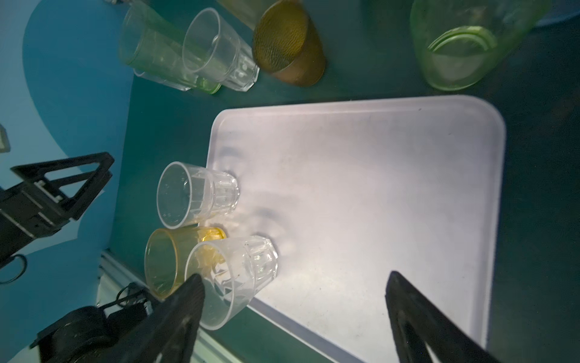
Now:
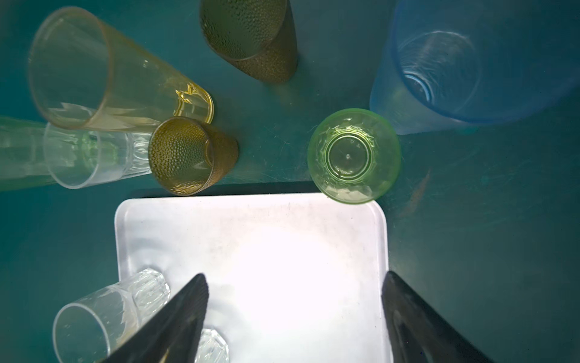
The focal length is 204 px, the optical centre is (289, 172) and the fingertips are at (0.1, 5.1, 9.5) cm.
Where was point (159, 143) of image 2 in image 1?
[263, 34]
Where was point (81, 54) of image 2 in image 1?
out of view
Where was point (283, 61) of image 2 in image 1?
out of view
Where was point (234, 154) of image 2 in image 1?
[321, 66]
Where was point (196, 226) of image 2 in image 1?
[273, 137]
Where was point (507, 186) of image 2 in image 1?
out of view
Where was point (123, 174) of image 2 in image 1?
[226, 78]
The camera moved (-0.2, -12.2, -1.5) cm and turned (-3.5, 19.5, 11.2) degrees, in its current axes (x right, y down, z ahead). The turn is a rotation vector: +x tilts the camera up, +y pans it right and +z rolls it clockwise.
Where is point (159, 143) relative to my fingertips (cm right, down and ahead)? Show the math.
In image 1: (263, 34)
Lens distortion: small
Corrected for the turn = (263, 34) rotated by (3.5, -19.5, -11.2) degrees = (148, 10)
Shift in y = 10 - 143 = -133 px
Pixels from centre = 10 - 172 = -162 px
Depth = (focal length * move down - pixels from centre * move ahead) / shift = (204 * (-12.2) - (-162) * (-1.5)) / (-133) = (-2488.8 - 243) / (-133) = -2731.8 / (-133) = 20.5 cm
Right of the camera: about -13.1 cm
Down from the camera: about -2.7 cm
From the fingertips = (right, down, depth) - fingertips = (-13.1, -2.7, 20.5) - (0.1, 5.1, 9.5) = (-13.2, -7.8, 11.0) cm
Between the fingers? no
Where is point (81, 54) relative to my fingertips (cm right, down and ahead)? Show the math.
In image 1: out of view, so can't triangulate
Estimated depth: about 16.6 cm
Right of the camera: about -17.1 cm
Down from the camera: about -9.0 cm
From the fingertips = (right, down, depth) - fingertips = (-17.1, -9.0, 16.6) - (0.1, 5.1, 9.5) = (-17.2, -14.1, 7.1) cm
Between the fingers? no
